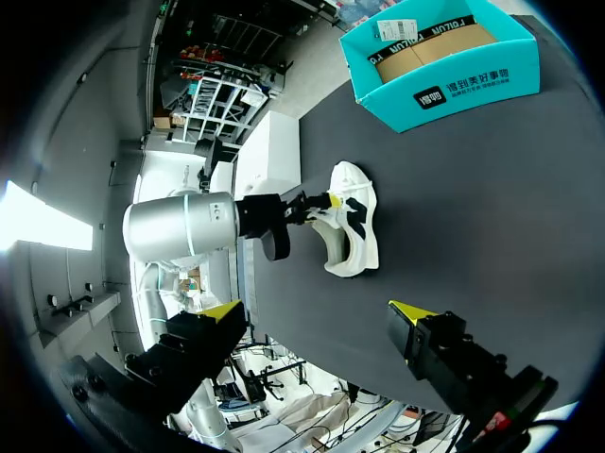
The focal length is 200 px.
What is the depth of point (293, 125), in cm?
72.2
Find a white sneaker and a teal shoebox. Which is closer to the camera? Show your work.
White sneaker: at (350, 219), depth ~ 42.7 cm
Teal shoebox: at (421, 94), depth ~ 26.2 cm
Compare the depths: 26.2 < 42.7
Answer: teal shoebox
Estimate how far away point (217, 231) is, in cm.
26.4
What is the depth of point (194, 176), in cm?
406.2
